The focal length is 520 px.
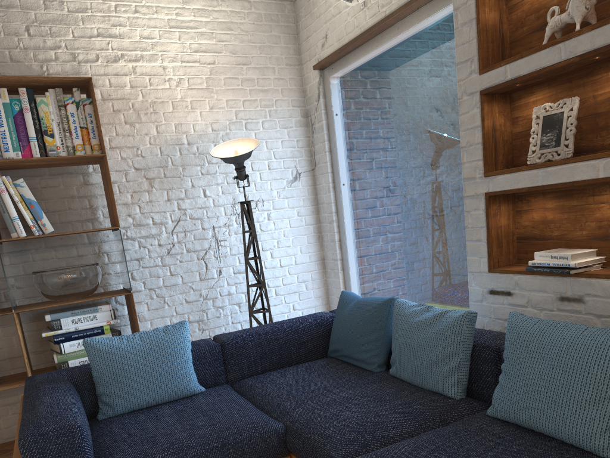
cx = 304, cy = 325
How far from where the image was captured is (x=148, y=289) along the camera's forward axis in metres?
3.67

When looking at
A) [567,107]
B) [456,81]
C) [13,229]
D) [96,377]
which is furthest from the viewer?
[13,229]

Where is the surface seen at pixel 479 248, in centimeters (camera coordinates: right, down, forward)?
(84, -37, 249)

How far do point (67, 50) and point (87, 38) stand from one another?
0.15 meters

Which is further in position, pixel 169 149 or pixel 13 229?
pixel 169 149

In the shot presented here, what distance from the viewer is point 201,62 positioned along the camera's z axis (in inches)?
143

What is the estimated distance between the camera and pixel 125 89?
135 inches

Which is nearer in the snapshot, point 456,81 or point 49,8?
point 456,81

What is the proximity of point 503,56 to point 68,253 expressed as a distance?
2.77 meters

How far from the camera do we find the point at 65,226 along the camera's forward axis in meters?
3.38

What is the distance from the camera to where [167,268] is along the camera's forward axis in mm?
3708

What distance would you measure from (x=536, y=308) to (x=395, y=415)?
793mm

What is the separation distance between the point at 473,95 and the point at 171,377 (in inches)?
77.1

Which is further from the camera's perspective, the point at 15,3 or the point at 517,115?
the point at 15,3

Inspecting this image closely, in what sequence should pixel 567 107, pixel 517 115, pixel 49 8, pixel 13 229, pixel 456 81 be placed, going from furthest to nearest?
1. pixel 49 8
2. pixel 13 229
3. pixel 456 81
4. pixel 517 115
5. pixel 567 107

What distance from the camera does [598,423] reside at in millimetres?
1589

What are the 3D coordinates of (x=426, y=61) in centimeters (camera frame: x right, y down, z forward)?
(69, -149, 293)

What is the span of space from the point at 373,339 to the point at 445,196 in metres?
0.98

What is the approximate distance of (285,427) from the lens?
2283 mm

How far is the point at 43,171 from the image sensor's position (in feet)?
10.8

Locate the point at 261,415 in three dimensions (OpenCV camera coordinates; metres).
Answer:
(-0.20, 0.41, 2.36)

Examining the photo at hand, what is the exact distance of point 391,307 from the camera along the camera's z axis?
8.89ft

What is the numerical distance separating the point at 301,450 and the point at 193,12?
10.2 feet
